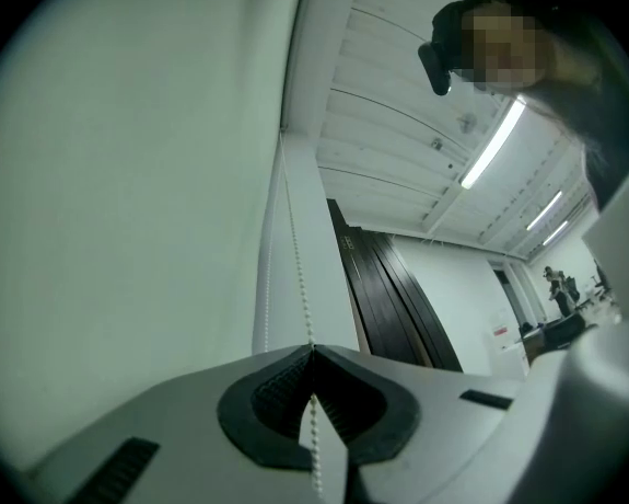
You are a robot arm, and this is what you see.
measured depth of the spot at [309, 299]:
0.31 metres
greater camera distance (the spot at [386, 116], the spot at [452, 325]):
the spot at [452, 325]
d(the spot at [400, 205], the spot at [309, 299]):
2.29 metres
